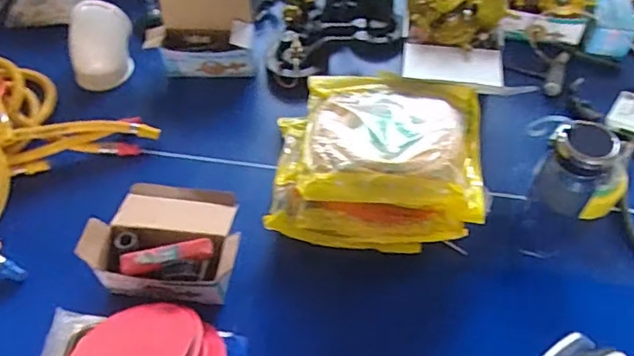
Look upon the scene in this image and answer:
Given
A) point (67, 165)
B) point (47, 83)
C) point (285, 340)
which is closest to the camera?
point (285, 340)

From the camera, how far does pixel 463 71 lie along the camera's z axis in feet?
3.085

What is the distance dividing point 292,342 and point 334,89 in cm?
38.7

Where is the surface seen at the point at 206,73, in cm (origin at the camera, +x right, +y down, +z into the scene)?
(-21.7, -20.4, 106.3)

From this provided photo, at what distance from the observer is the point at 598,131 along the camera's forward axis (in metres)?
0.673

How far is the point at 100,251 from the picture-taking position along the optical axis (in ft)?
2.495

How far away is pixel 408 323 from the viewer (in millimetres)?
776

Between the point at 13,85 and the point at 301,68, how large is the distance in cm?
51.7

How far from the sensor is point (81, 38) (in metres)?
1.011

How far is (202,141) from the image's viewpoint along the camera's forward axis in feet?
3.582

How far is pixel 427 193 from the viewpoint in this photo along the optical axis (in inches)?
29.33

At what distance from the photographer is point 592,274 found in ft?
2.644

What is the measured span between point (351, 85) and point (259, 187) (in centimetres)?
22.5

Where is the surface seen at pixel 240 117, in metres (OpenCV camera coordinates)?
(-0.155, -0.121, 1.100)

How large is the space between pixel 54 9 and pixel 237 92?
16.75 inches

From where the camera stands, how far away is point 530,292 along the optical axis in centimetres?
80.6

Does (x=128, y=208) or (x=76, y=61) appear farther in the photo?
(x=76, y=61)

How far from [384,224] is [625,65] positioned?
2.042 ft

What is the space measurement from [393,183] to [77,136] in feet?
1.793

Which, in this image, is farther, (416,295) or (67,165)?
(67,165)

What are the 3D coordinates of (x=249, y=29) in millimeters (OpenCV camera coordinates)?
(-129, -282, 1034)

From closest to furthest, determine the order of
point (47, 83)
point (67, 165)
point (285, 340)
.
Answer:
point (285, 340)
point (67, 165)
point (47, 83)

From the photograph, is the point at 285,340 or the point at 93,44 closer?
the point at 285,340
